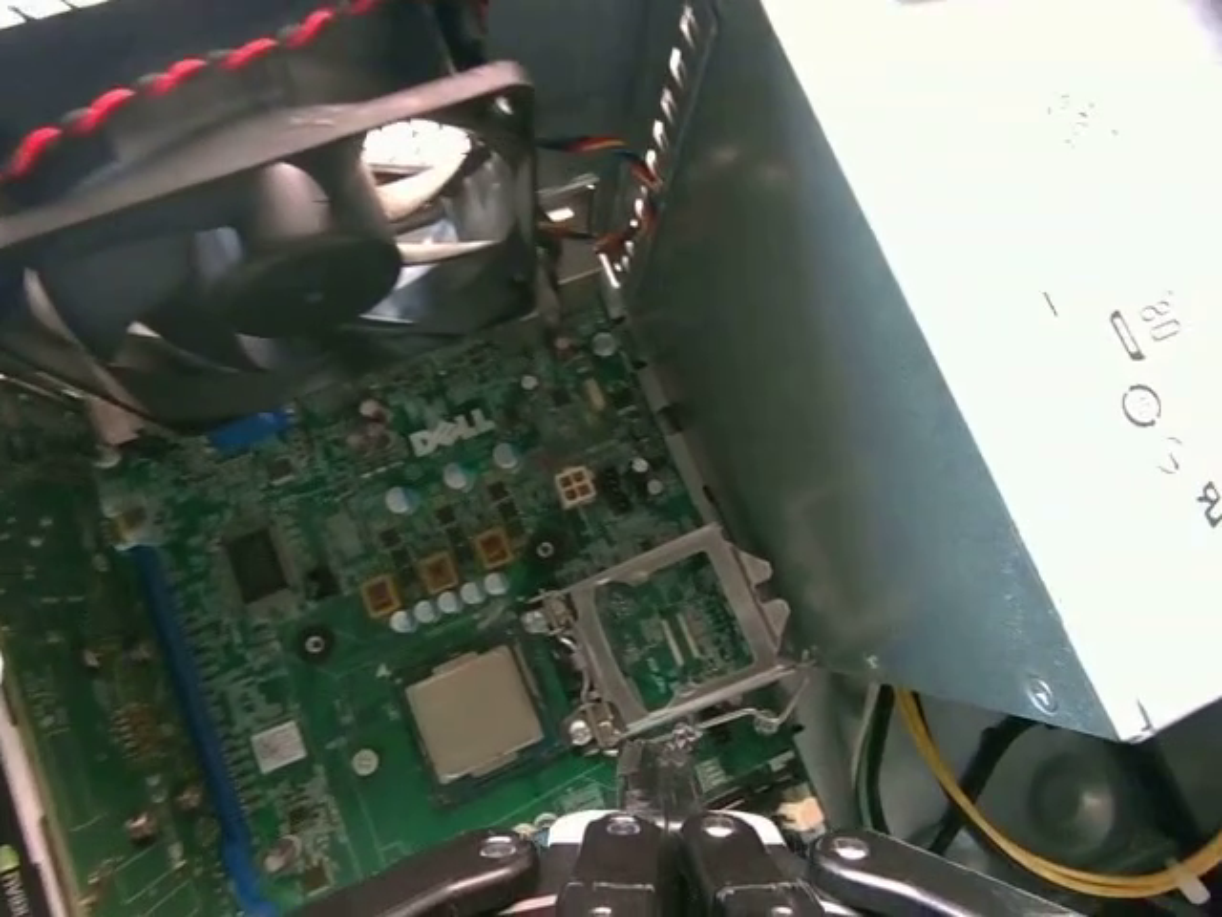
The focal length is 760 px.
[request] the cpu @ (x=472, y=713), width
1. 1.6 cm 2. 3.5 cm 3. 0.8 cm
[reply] 2. 3.5 cm
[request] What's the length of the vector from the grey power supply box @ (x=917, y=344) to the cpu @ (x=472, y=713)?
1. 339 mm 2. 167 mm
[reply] 2. 167 mm
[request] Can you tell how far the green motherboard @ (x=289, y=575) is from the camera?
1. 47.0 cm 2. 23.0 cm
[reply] 2. 23.0 cm
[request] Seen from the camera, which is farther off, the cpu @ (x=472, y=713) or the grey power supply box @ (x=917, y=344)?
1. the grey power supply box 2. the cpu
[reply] 2. the cpu
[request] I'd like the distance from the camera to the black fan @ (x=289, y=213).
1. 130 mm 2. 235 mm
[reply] 1. 130 mm
